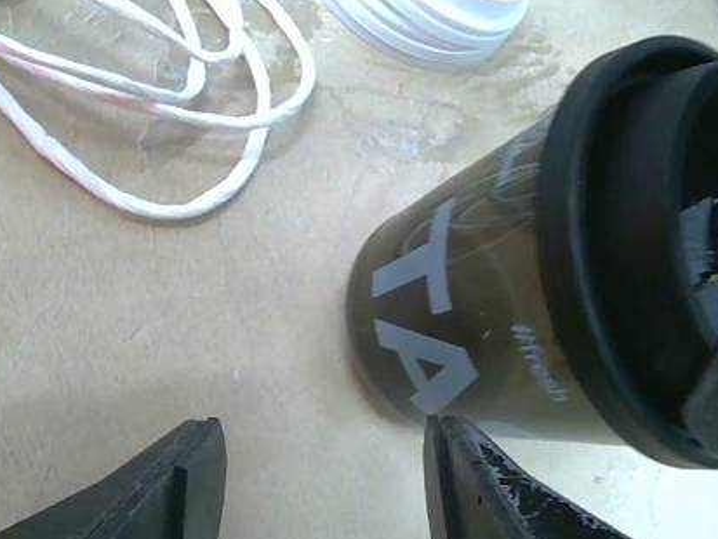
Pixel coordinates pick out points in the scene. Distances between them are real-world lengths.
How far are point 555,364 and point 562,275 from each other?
0.061ft

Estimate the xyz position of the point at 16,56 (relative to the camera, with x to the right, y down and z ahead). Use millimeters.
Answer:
(-91, -56, 201)

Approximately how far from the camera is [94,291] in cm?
19.7

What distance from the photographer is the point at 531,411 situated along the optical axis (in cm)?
15.5

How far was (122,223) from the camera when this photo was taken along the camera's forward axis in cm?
20.8

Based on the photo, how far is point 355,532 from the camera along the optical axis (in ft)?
0.66

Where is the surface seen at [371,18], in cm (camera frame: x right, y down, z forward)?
(0.4, -8.8, 26.8)

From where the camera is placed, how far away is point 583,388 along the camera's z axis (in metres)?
0.14

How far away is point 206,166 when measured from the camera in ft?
0.74

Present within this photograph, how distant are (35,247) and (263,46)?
0.10 meters

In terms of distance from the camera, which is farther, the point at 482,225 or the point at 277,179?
the point at 277,179

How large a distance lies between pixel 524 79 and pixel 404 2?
68 mm

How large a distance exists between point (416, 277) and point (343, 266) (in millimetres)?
59

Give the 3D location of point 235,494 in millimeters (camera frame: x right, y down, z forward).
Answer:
(-32, 58, 191)

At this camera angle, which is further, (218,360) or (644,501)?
(644,501)

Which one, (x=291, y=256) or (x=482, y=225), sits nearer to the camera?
(x=482, y=225)

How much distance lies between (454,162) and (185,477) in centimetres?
18.2

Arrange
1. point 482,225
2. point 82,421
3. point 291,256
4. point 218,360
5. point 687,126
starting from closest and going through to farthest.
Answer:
point 687,126 < point 482,225 < point 82,421 < point 218,360 < point 291,256

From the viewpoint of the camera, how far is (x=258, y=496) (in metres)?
0.19

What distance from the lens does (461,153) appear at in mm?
272

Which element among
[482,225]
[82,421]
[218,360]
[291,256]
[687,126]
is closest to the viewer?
[687,126]

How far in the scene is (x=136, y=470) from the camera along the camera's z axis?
0.365ft

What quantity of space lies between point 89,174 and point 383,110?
0.348 ft
